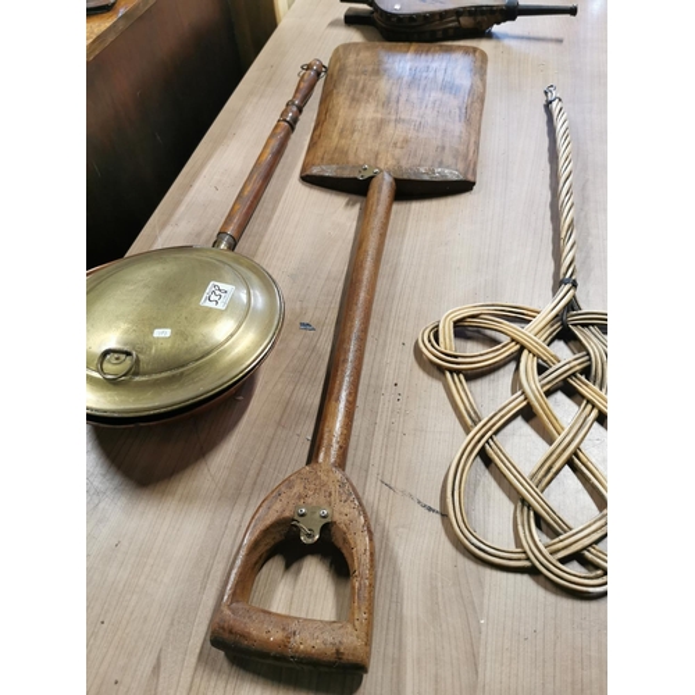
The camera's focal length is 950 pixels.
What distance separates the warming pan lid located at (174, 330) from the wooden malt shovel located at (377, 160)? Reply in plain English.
~45.3 cm
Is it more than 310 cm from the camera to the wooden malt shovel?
no
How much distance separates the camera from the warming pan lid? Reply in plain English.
About 99.7 cm from the camera.
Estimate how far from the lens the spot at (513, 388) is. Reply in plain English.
Estimated at 107.2 cm.
